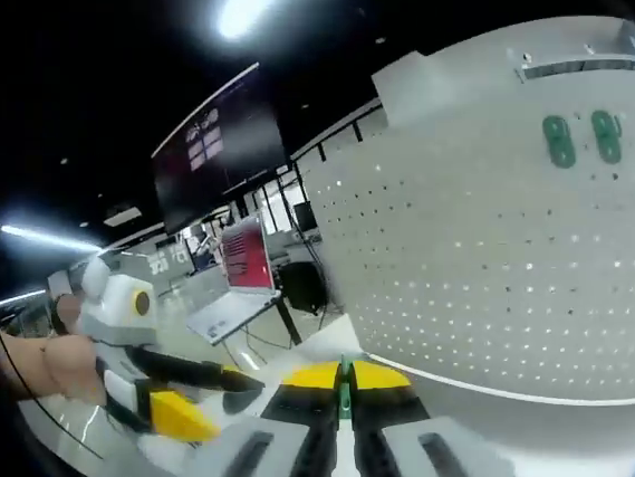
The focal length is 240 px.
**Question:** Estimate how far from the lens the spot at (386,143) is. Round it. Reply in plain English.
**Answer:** The spot at (386,143) lies at roughly 25 cm from the camera.

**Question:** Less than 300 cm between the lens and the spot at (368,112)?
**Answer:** No

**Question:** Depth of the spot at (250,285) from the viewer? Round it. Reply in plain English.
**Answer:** The spot at (250,285) sits 76 cm from the camera.

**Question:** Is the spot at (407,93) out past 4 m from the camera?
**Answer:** No

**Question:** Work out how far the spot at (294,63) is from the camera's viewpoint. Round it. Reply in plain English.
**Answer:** From where the picture was taken, the spot at (294,63) is about 208 cm away.

